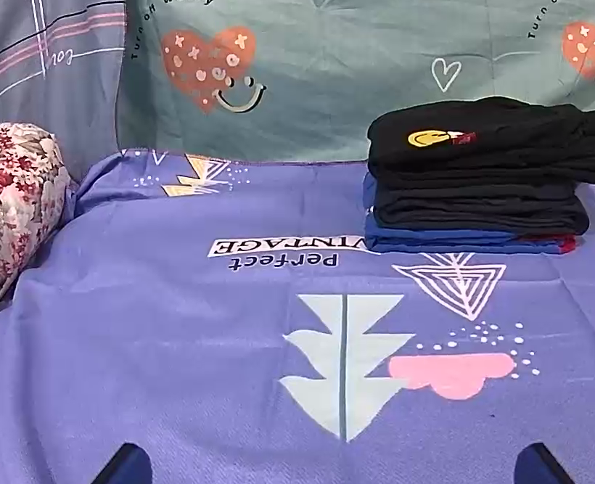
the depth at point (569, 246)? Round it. 41 centimeters, roughly.
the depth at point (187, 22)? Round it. 59 centimeters, roughly.
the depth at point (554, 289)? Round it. 35 centimeters, roughly.
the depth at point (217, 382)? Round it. 29 centimeters, roughly.
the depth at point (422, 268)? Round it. 40 centimeters, roughly.
